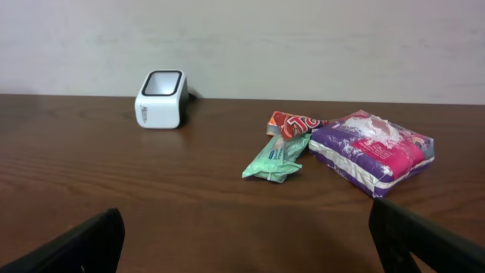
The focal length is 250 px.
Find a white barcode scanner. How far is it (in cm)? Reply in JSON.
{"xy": [162, 98], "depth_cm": 47.8}
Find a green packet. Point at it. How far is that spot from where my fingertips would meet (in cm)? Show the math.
Where the fingertips would meet: at (239, 225), depth ≈ 9.5 cm
Green packet: at (273, 165), depth ≈ 34.0 cm
Ahead = object depth − fingertip depth = 34.0 − 9.5 = 24.5 cm
Right of the fingertips ≈ 4.7 cm
Down from the fingertips ≈ 0.7 cm
Total distance = √(ahead² + right² + down²) = √(24.5² + 4.7² + 0.7²) = 25.0 cm
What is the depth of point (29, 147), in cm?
45.2
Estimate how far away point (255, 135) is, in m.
0.48
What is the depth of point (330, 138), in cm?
36.7
